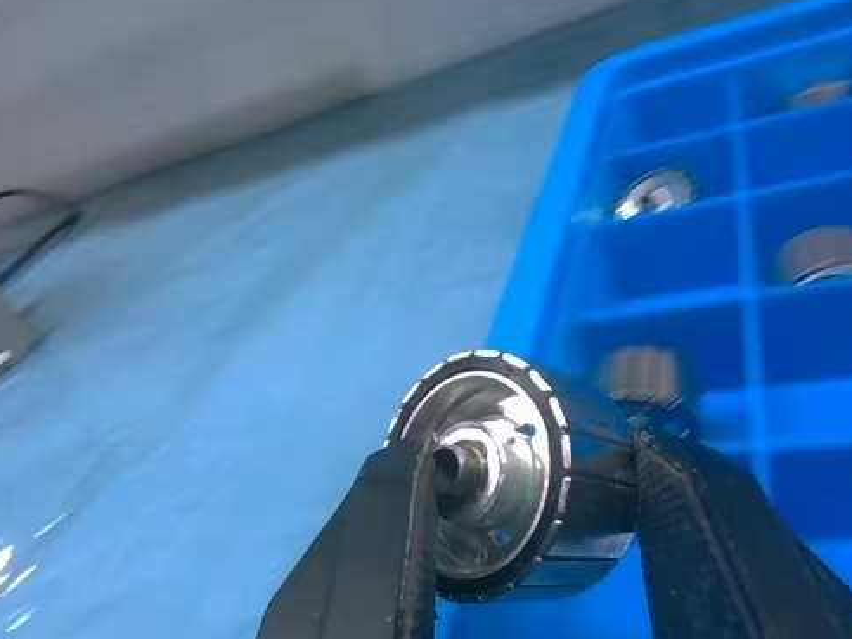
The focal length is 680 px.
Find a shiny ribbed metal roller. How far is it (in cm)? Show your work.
Location: (532, 459)
Opposite edges: (504, 354), (519, 594)
Apparent size = sqrt((519 - 504)**2 + (594 - 354)**2) = 240 px
True size ~ 3.4 cm
Distance from the camera = focal length * true size / apparent size = 680 * 3.4 / 240 = 9.6 cm
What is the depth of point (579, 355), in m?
0.20
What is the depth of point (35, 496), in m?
0.35
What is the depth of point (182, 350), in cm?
41.8
